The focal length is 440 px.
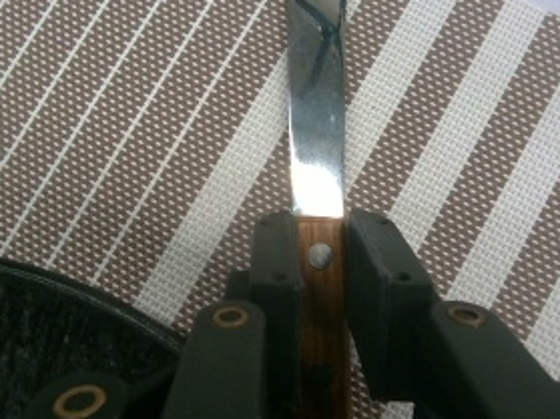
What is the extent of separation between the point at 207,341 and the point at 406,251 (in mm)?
39

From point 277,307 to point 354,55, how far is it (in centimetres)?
7.6

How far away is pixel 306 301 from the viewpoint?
9.1cm

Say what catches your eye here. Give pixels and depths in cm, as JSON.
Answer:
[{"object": "wooden handle", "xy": [318, 283], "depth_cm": 9.1}, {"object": "striped placemat", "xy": [506, 151], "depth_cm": 11.3}, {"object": "knife", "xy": [314, 93], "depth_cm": 9.5}]

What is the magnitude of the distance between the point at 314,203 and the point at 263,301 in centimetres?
2.9

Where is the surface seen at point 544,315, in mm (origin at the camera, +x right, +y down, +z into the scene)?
(66, 27, 108)

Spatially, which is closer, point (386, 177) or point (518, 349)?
point (518, 349)

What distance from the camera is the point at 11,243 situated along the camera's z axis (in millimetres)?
114

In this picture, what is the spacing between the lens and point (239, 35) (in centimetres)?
11.9

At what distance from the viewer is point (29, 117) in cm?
11.8

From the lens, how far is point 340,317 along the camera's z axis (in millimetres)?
90

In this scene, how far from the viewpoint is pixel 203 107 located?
0.117 metres

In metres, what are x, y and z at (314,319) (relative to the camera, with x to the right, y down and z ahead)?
(0.007, 0.023, 0.090)

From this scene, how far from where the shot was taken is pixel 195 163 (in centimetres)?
11.5

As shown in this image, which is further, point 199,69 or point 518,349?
point 199,69

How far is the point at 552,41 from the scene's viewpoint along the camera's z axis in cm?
11.7

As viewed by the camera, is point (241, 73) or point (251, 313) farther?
point (241, 73)

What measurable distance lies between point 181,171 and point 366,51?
59 millimetres
